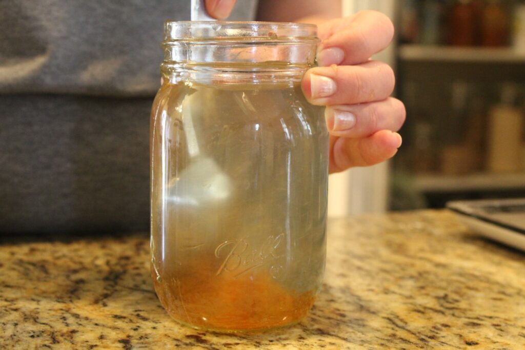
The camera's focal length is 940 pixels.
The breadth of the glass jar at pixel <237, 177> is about 7.3 cm.
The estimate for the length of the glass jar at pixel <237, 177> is 12.9 cm.
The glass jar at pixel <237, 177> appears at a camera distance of 39.1 cm.
